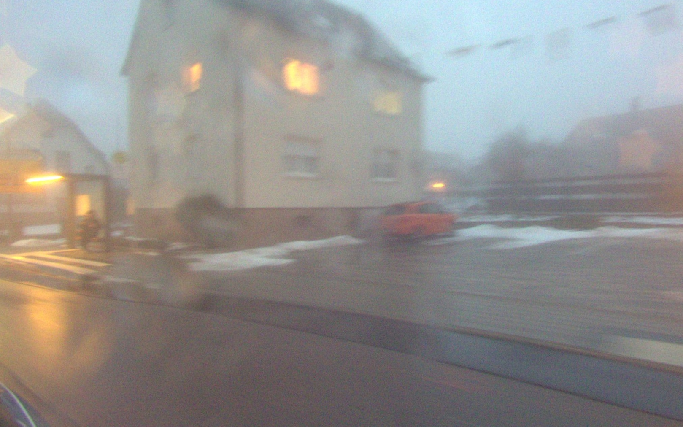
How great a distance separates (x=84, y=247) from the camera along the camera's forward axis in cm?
1385

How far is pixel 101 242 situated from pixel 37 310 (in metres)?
11.1

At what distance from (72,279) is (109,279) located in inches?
46.6

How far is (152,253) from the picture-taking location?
12.9 metres

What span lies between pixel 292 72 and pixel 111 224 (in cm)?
1428

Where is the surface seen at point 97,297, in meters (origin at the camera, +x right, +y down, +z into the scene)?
(-7.79, 2.61, 13.89)

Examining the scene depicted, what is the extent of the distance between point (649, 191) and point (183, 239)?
706 inches

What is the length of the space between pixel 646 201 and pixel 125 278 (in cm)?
1844

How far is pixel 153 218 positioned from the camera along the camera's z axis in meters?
17.7

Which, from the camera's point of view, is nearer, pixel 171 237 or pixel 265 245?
pixel 265 245

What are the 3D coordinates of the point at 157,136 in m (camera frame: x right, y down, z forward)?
(-7.17, -2.95, 16.76)

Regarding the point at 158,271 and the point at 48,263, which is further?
the point at 48,263

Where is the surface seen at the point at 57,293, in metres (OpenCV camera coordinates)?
(-5.23, 1.43, 8.04)

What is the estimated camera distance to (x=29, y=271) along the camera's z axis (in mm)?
11749

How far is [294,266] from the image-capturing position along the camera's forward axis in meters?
10.5

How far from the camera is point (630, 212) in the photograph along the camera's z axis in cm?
1667

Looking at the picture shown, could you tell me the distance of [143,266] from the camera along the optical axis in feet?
35.4

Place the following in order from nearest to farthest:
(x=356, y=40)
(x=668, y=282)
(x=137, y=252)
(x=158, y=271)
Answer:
(x=356, y=40) < (x=668, y=282) < (x=158, y=271) < (x=137, y=252)

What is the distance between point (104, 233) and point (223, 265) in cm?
548

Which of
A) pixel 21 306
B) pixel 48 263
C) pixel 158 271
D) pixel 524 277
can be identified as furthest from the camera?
pixel 21 306

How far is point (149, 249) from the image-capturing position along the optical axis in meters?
13.8

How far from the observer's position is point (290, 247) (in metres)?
13.2

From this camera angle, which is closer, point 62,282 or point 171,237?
point 62,282
